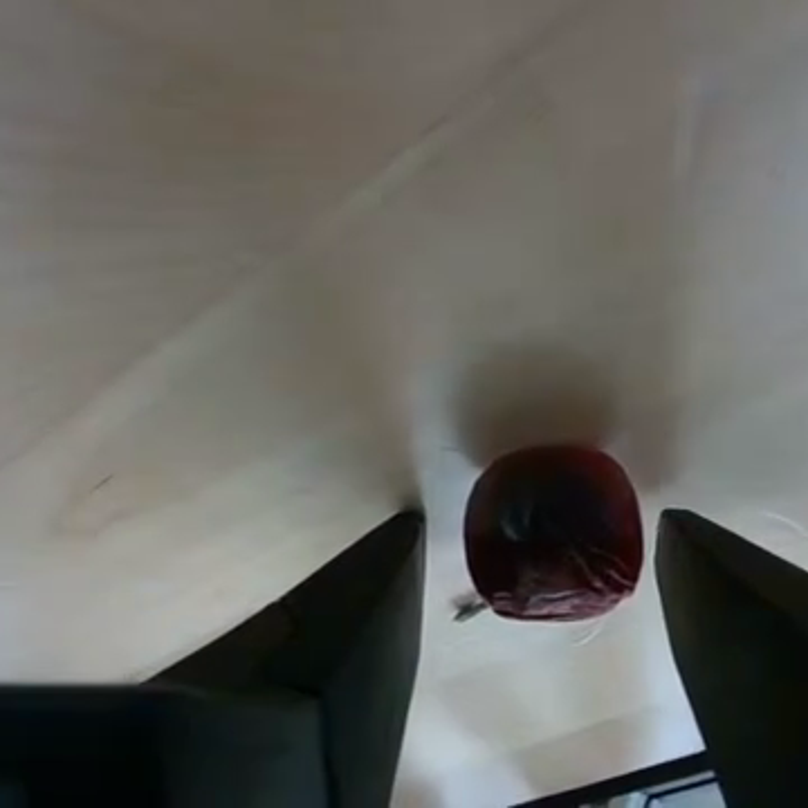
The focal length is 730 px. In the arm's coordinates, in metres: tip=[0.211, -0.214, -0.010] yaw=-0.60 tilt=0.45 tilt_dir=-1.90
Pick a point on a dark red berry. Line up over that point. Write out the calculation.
Dark red berry: at (551, 533)
Where the gripper would land: (522, 538)
Error right in the image ~ 0.000 m
Error up in the image ~ 0.018 m
Image right, in the arm's axes = (cos(yaw), sin(yaw)) = (cos(-0.60), sin(-0.60)) = (0.825, -0.565)
Image up, in the arm's axes = (-sin(yaw), cos(yaw)) = (0.565, 0.825)
Move = error right * image right + error up * image up = 0.000 * (0.825, -0.565) + 0.018 * (0.565, 0.825) = (0.010, 0.015) m
New position = tip + move = (0.211, -0.214) + (0.010, 0.015) = (0.221, -0.199) m
Distance to move = sqrt(0.010**2 + 0.015**2) = 0.018 m
Lined up already (within 0.02 m)? 0.018 < 0.02, so yes
